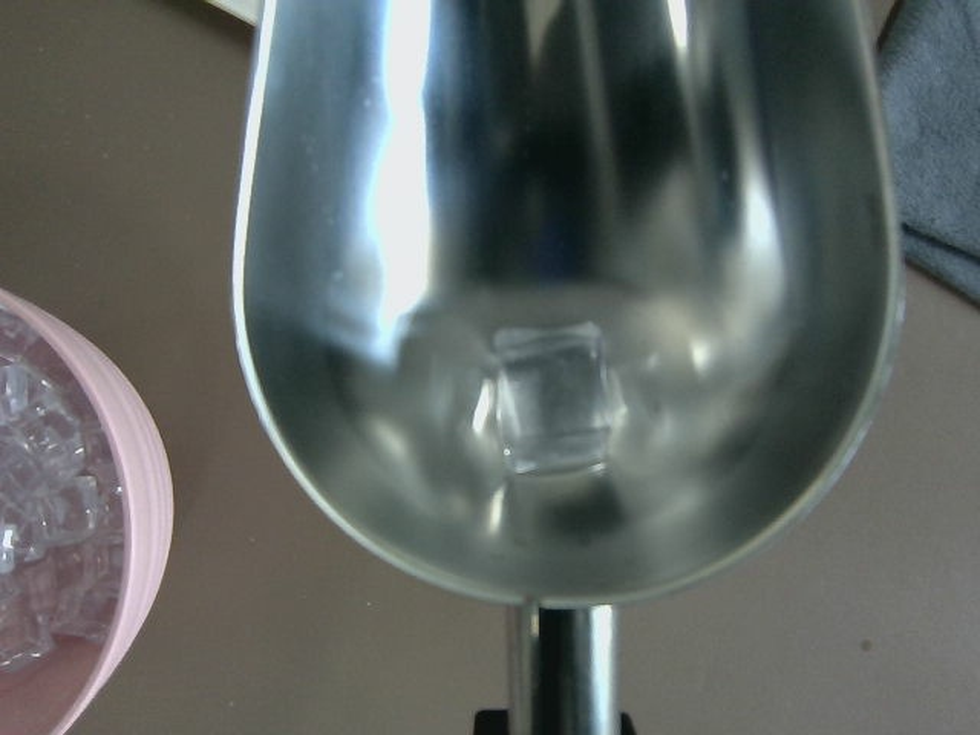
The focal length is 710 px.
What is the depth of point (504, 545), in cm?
13.5
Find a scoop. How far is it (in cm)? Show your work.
Location: (570, 282)
Opposite edges: (244, 367), (885, 367)
Apparent size = 885 − 244 = 641 px
Real size ≈ 13.7 cm
Distance = focal length × real size ÷ apparent size = 710 × 13.7 ÷ 641 = 15.2 cm
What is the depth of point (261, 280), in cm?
14.5
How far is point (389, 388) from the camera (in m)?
0.152
